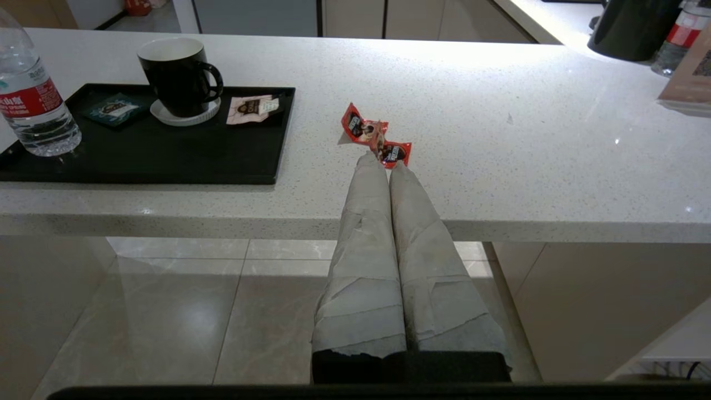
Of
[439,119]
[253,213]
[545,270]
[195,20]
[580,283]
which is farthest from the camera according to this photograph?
[195,20]

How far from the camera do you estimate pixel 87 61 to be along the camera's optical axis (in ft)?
2.242

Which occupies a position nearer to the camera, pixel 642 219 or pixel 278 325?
pixel 642 219

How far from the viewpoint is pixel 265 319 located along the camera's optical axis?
130.7 centimetres

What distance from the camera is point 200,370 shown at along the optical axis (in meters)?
1.183

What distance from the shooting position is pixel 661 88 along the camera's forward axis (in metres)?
0.671

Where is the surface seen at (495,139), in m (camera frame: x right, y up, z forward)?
(0.208, 0.095, 0.533)

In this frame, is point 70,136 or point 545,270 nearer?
point 70,136

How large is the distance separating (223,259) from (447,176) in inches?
48.65

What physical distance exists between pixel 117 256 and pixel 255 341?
71.1cm

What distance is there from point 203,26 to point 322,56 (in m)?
1.611

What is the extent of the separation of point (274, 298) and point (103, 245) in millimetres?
710

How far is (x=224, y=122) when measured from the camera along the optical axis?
0.546 m

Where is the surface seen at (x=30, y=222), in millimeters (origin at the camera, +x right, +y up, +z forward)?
(-380, -22, 419)

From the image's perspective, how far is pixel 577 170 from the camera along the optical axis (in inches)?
19.16

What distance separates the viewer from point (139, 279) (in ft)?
4.595

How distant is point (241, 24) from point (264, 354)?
5.565 ft

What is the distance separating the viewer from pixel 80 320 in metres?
1.280

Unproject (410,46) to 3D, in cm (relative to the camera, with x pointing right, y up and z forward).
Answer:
(12.2, 34.9, 79.8)

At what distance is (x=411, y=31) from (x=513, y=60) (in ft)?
4.780

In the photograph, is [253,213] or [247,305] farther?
[247,305]

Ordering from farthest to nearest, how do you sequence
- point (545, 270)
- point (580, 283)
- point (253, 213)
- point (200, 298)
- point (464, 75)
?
1. point (200, 298)
2. point (545, 270)
3. point (580, 283)
4. point (464, 75)
5. point (253, 213)

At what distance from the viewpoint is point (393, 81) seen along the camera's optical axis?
26.27 inches
